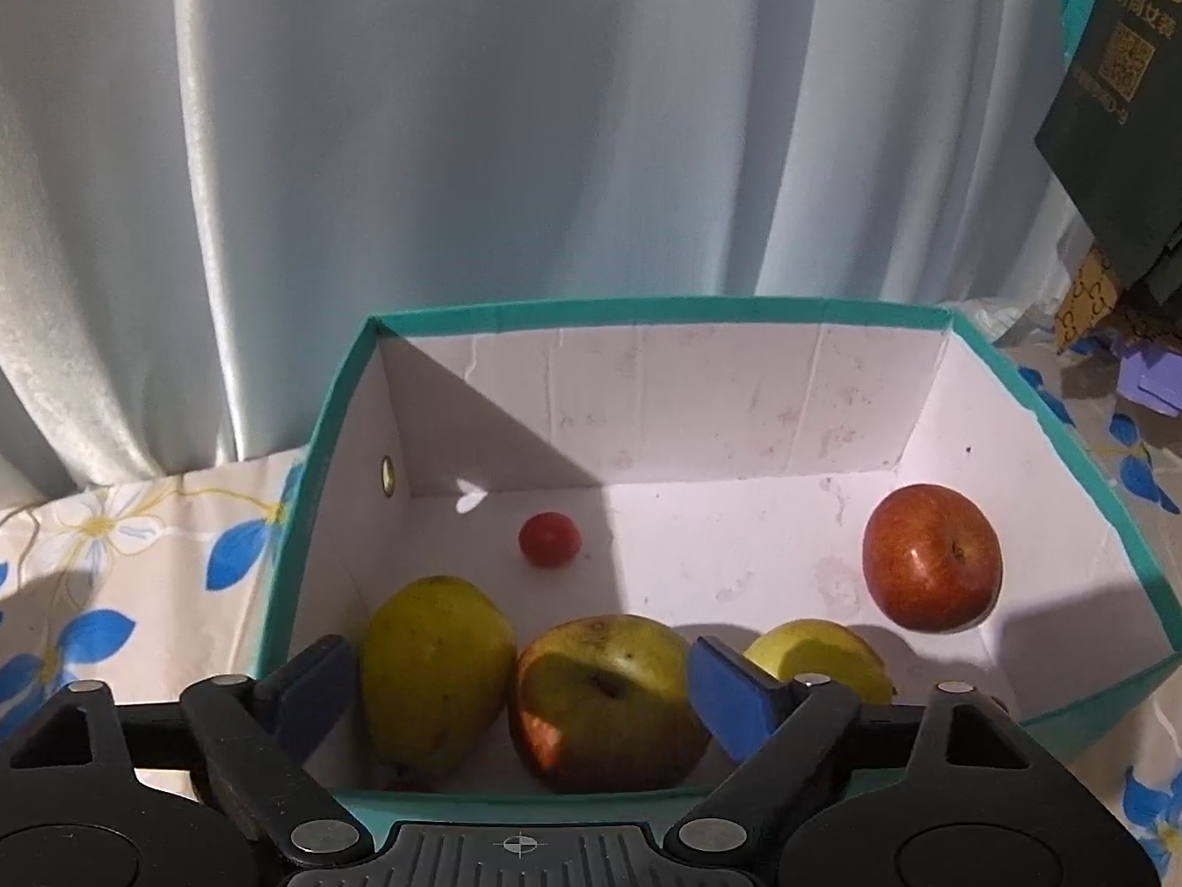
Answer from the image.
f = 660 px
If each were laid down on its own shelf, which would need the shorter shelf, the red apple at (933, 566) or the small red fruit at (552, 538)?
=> the small red fruit
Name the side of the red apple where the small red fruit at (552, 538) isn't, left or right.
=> right
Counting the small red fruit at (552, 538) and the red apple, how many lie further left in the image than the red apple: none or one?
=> one
